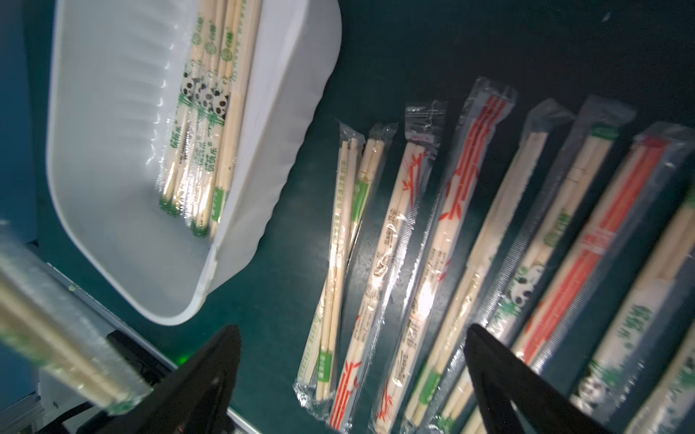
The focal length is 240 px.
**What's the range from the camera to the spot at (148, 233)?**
215mm

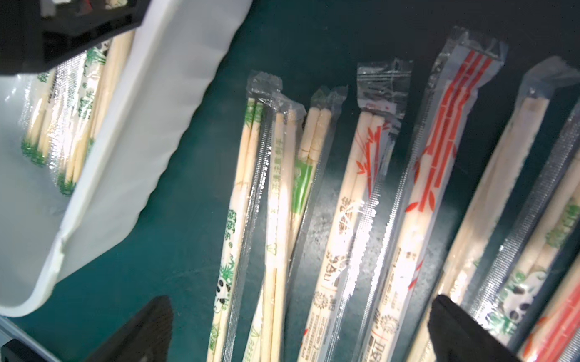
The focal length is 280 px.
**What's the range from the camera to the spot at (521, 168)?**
115mm

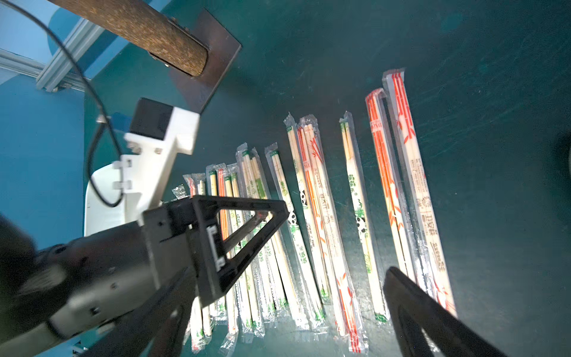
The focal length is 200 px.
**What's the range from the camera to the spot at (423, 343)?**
78mm

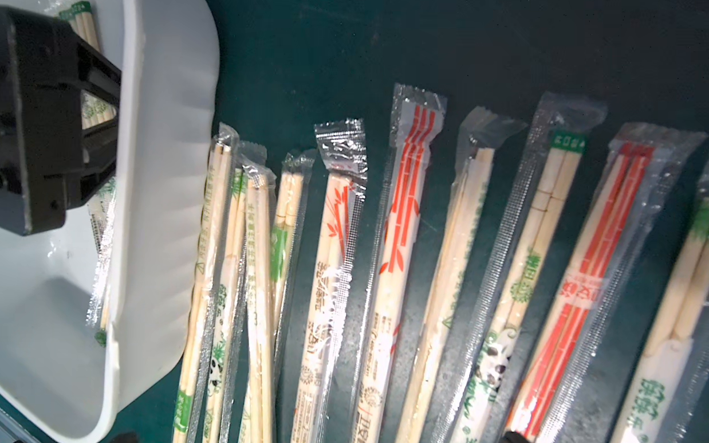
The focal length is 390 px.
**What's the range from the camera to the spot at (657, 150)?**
142mm

